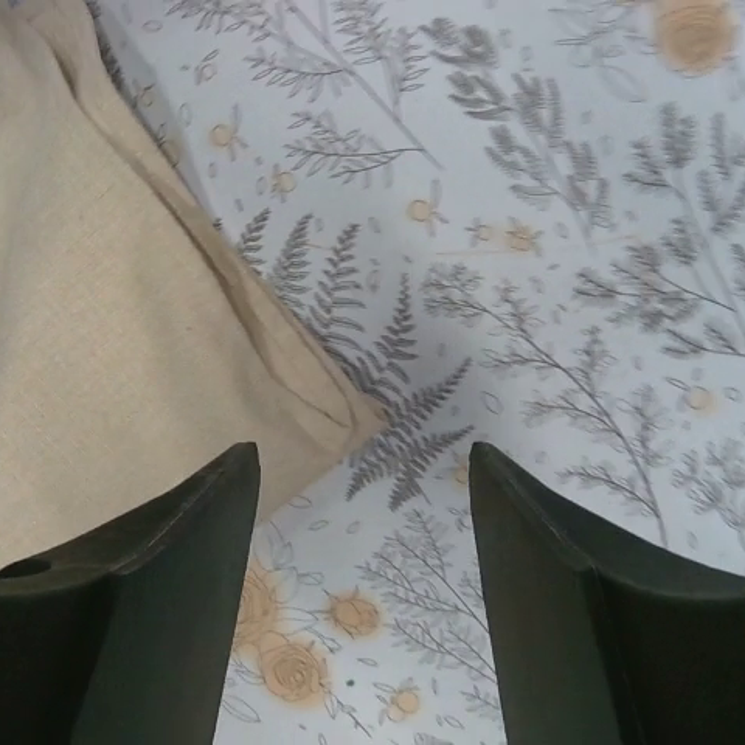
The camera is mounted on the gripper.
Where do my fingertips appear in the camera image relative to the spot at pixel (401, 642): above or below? Above
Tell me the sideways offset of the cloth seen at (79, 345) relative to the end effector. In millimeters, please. Left: 124 mm
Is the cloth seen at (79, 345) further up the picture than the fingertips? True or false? True
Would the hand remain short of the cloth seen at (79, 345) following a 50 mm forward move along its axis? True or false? True
